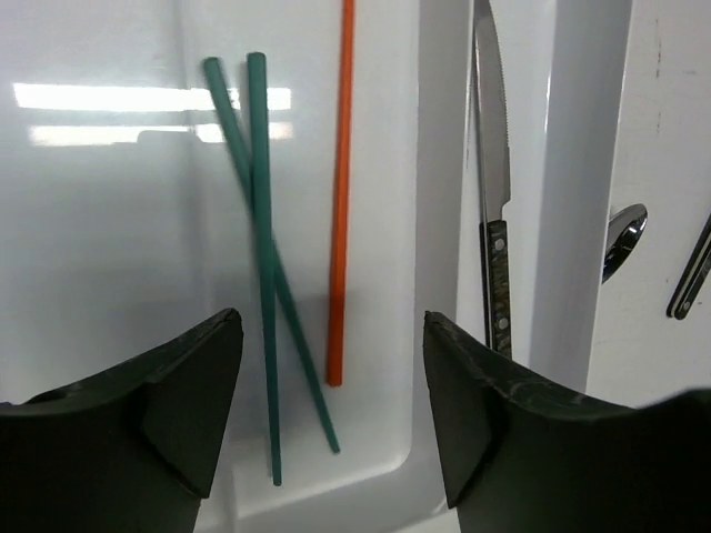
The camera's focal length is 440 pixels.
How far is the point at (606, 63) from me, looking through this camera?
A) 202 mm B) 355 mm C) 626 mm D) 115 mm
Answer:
A) 202 mm
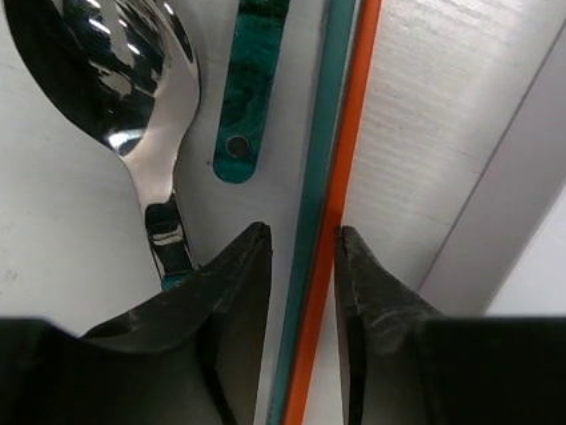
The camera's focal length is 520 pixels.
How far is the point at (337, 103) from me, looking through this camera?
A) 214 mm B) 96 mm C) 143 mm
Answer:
C) 143 mm
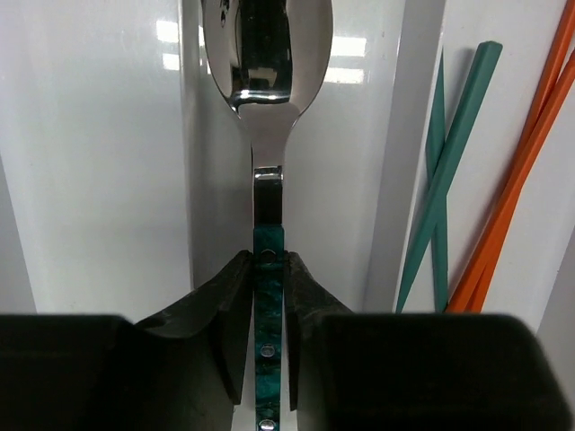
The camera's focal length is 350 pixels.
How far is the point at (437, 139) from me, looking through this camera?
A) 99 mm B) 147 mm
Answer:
B) 147 mm
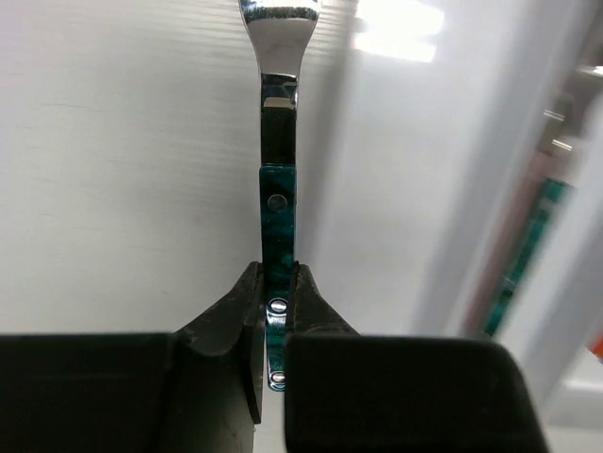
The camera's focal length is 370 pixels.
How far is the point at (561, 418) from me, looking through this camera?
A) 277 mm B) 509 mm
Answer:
A) 277 mm
